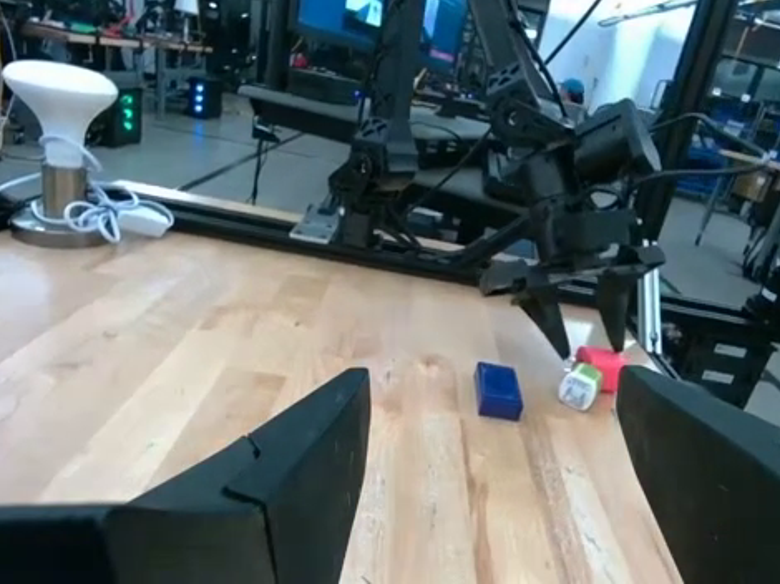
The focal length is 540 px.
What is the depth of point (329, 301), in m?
0.571
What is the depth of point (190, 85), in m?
5.188
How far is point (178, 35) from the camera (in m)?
4.794
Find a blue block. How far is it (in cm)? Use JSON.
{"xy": [498, 395], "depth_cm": 43.1}
